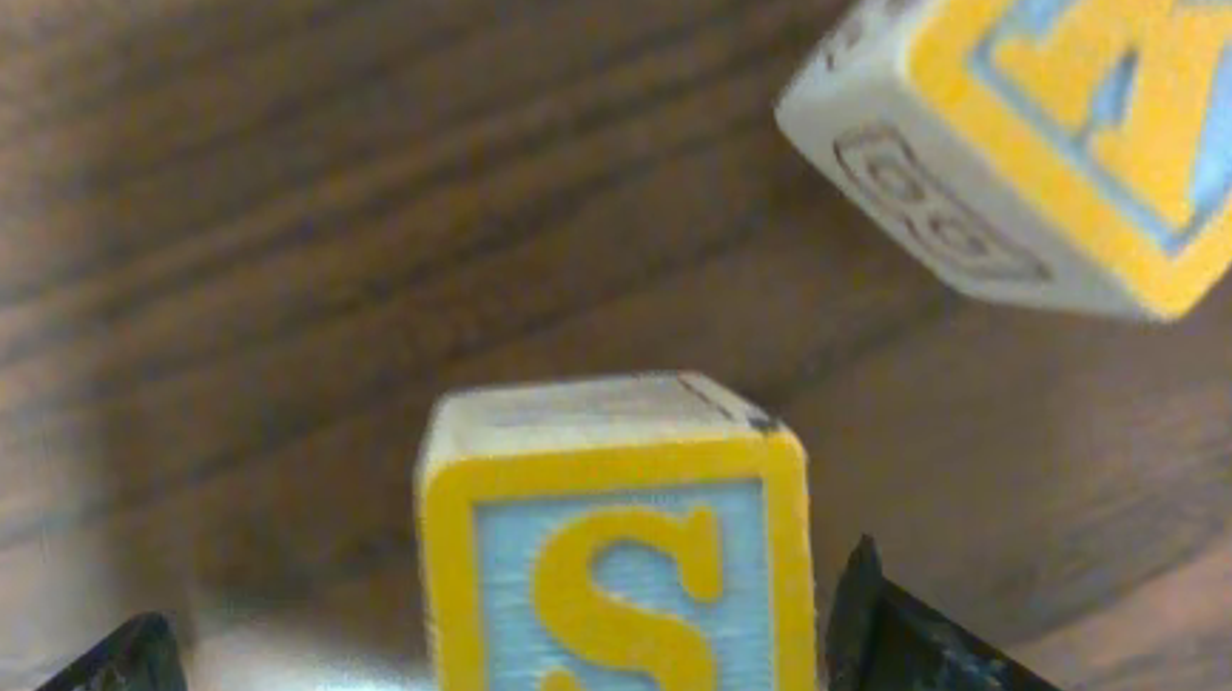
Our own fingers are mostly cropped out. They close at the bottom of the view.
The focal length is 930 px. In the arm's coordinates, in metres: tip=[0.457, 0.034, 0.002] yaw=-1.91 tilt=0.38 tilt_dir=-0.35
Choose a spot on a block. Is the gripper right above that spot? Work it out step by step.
Block: at (613, 487)
Spot straight below the gripper: (484, 680)
Error right in the picture ≈ 0.009 m
Error up in the picture ≈ 0.025 m
Picture right, in the arm's axes = (cos(yaw), sin(yaw)) = (cos(-1.91), sin(-1.91)) = (-0.333, -0.943)
Picture up, in the arm's axes = (-sin(yaw), cos(yaw)) = (0.943, -0.333)
Move = error right * picture right + error up * picture up = 0.009 * (-0.333, -0.943) + 0.025 * (0.943, -0.333) = (0.021, -0.017) m
Target = tip + move = (0.457, 0.034) + (0.021, -0.017) = (0.478, 0.017) m
Distance to move = sqrt(0.021^2 + (-0.017)^2) = 0.027 m
Lined up (within 0.02 m)? 0.027 >= 0.02, so no
